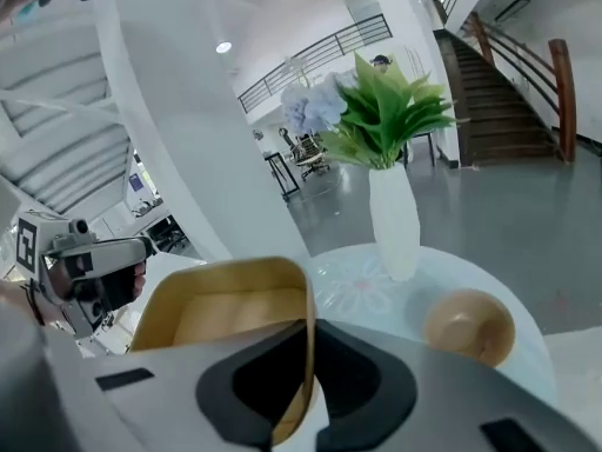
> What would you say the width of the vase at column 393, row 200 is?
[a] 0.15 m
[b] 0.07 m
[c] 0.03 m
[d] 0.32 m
b
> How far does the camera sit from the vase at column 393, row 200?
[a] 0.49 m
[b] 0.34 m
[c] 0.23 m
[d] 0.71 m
c
